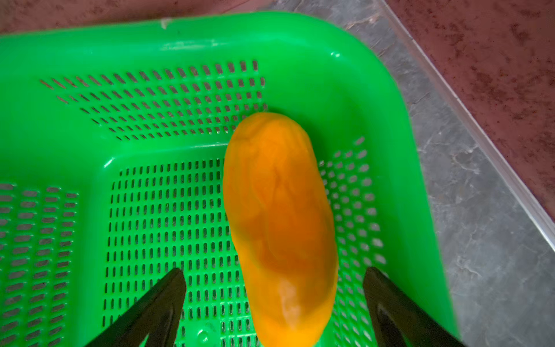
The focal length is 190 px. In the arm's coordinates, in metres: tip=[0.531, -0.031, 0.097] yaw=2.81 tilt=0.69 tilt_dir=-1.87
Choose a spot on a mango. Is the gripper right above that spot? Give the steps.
Mango: pixel (279, 225)
Spot straight below the gripper: (275, 274)
Error right in the image ≈ 0.002 m
Error up in the image ≈ 0.024 m
Image right, in the arm's axes = (cos(yaw), sin(yaw)) = (cos(2.81), sin(2.81)) = (-0.946, 0.326)
Image up, in the arm's axes = (-sin(yaw), cos(yaw)) = (-0.326, -0.946)
Move = error right × image right + error up × image up = 0.002 × (-0.946, 0.326) + 0.024 × (-0.326, -0.946) = (-0.010, -0.022) m
Goal = tip + move = (0.531, -0.031) + (-0.010, -0.022) = (0.521, -0.053) m
Distance to move = √((-0.010)² + (-0.022)²) = 0.024 m
Lined up (within 0.02 m)? 0.024 ≥ 0.02, so no
